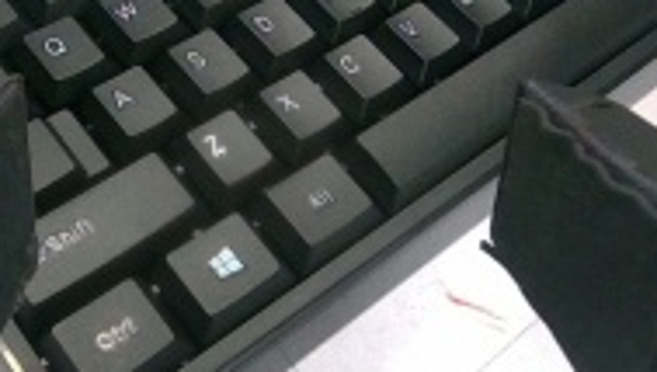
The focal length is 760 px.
1. Who is nearer to the camera, the surface at (359, 217) or the surface at (436, 36)?
The surface at (359, 217)
2. Is the surface at (74, 259) less than 30 cm from the camera?
Yes
3. Compare the depth of the surface at (627, 140) and the surface at (22, 71). Which is farther?
The surface at (22, 71)
